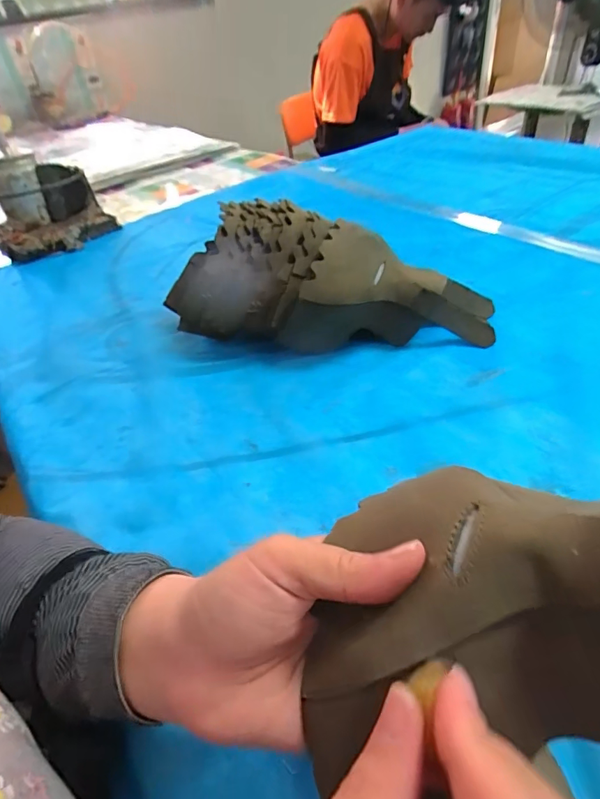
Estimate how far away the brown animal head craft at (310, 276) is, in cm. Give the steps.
Edge pixels: (172, 284), (495, 341)
Real size ≈ 37.3 cm
Size in pixels = √((495 − 172)² + (341 − 284)²) = 328 px
Focal length ≈ 450 px
Distance = focal length × real size / size in pixels = 450 × 37.3 / 328 = 51.2 cm
